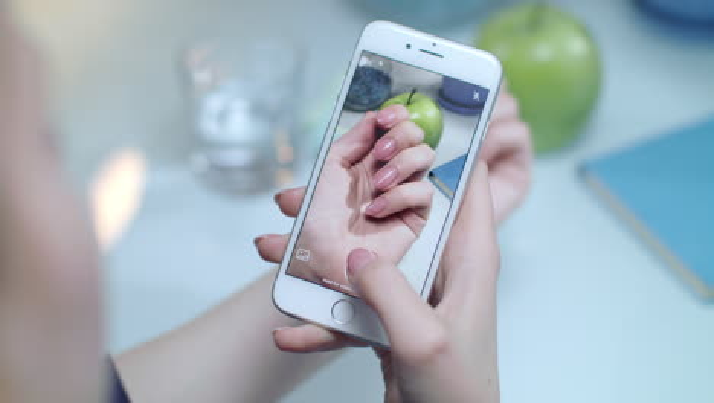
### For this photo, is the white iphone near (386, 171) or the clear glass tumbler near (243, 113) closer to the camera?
the white iphone

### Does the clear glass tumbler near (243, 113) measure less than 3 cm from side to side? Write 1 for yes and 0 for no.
0

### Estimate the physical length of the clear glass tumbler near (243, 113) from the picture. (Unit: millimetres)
94 mm

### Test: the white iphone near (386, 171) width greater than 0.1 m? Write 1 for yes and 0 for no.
0

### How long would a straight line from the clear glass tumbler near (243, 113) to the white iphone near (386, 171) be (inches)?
10.9 in

